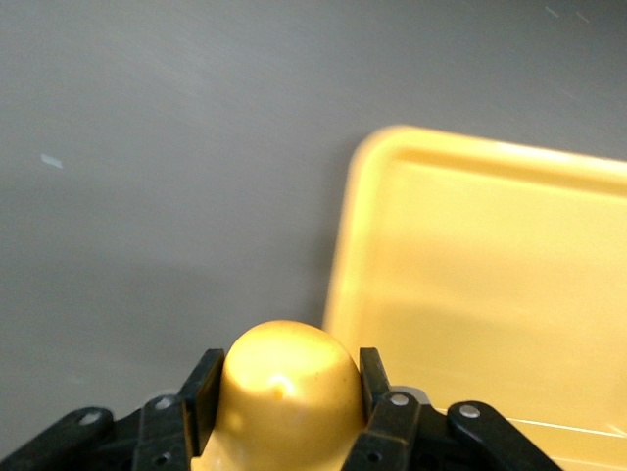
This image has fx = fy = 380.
What is the distance between the camera and the tray seen at (x=490, y=265) in cm? Reply in plain English. It's 31.3 centimeters away.
In this picture, how far from the camera is the potato seen at (x=287, y=378) in cm? Reply in plain English. I'd estimate 12.9 centimeters.
Estimate depth: the point at (x=326, y=67). I need it in cm. Reply in plain English. Roughly 28.8 centimeters.
Report the depth value at the point at (x=475, y=199). I need it in cm. Reply in plain English. Maybe 30.3 centimeters.
camera to the point at (x=354, y=416) distance pls
I need it in cm. Reply in plain English. Estimated at 13.6 centimeters.
